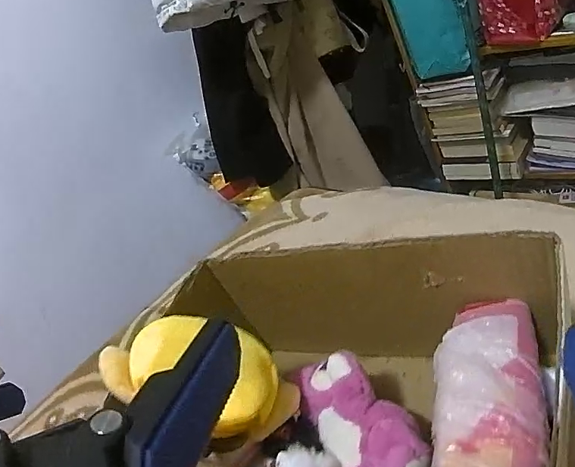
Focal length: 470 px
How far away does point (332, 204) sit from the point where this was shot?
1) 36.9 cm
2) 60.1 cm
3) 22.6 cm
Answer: 2)
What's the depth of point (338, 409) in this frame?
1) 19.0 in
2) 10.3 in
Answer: 2)
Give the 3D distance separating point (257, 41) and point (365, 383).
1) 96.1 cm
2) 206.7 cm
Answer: 1)
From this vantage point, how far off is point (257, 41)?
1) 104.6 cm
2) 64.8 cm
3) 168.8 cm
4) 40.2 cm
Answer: 1)
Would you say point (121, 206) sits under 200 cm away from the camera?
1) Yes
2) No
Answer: 1)
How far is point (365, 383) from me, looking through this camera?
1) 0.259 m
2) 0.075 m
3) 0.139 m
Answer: 1)
